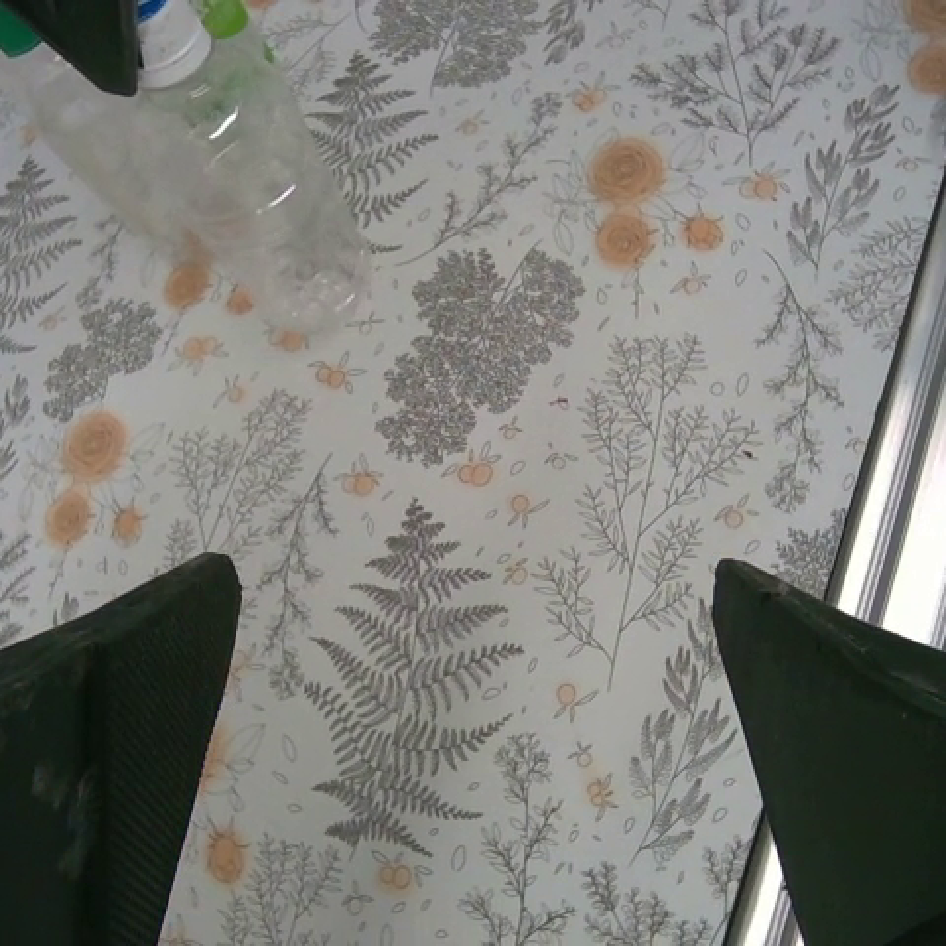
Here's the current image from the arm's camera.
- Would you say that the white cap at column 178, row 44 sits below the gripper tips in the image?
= no
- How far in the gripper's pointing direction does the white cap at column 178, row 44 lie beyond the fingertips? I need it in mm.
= 195
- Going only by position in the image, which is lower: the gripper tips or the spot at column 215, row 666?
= the spot at column 215, row 666
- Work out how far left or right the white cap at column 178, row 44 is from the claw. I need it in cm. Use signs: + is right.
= -10.1
